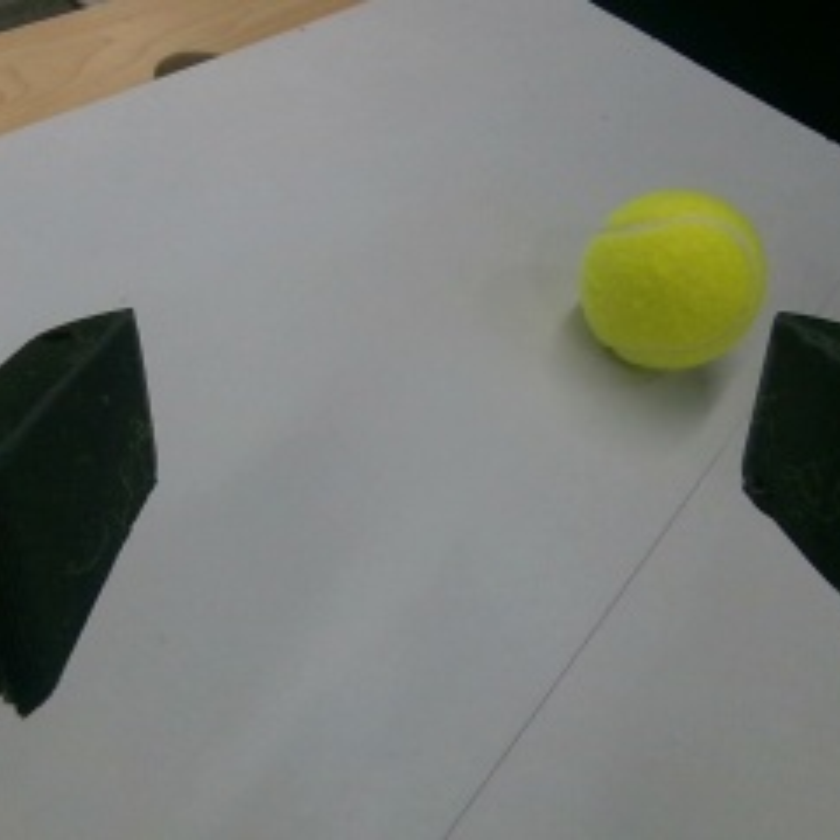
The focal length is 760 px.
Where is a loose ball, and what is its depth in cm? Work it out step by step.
Location: (673, 274)
Endpoints: (579, 280), (764, 280)
Apparent span = 764 - 579 = 185 px
Actual span ≈ 6.4 cm
Distance = focal length × actual span / apparent span = 760 × 6.4 / 185 = 26.3 cm
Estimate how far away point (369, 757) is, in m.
0.198
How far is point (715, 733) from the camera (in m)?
0.222
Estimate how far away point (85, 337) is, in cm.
9.1
